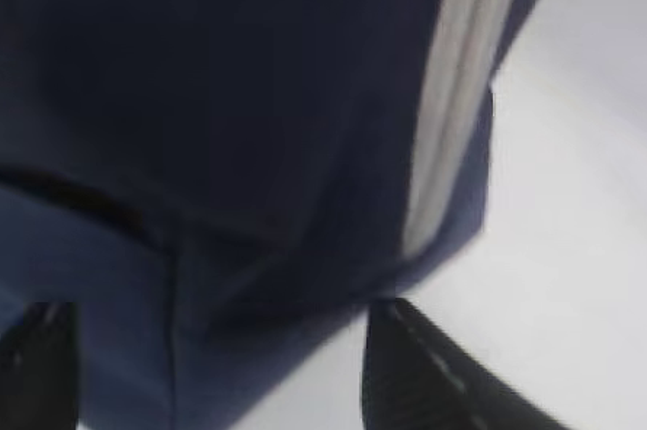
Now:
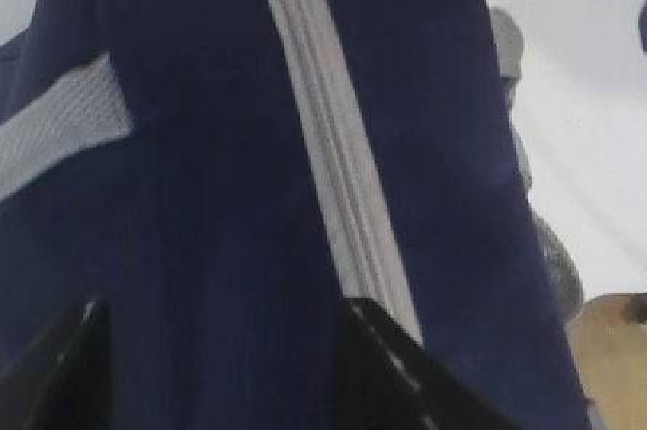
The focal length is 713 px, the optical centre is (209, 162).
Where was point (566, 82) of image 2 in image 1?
[571, 95]
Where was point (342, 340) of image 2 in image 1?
on the gripper
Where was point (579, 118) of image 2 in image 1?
[604, 138]
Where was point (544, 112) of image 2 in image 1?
[552, 138]
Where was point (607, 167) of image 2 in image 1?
out of view
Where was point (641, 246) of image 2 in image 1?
out of view
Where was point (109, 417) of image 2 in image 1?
on the gripper
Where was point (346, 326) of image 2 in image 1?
on the gripper
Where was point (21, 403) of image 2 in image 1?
on the gripper
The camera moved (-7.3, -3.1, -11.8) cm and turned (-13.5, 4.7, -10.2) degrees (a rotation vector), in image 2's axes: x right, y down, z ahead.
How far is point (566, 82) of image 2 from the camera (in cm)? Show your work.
In image 1: (571, 95)
Lens distortion: small
With the camera's turn undone = (571, 95) rotated by (13.5, -4.7, 10.2) degrees = (534, -13)
Parallax in y = -13 - 82 = -95 px
Pixels from centre = -13 - 162 = -175 px
Depth = (focal length * move down - pixels from centre * move ahead) / parallax = (713 * (-3.1) - (-175) * (-11.8)) / (-95) = (-2210.3 - 2065) / (-95) = -4275.3 / (-95) = 45.0 cm
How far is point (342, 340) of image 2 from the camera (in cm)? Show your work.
In image 1: it moves with the camera, so can't triangulate
Estimated depth ~ 11.0 cm
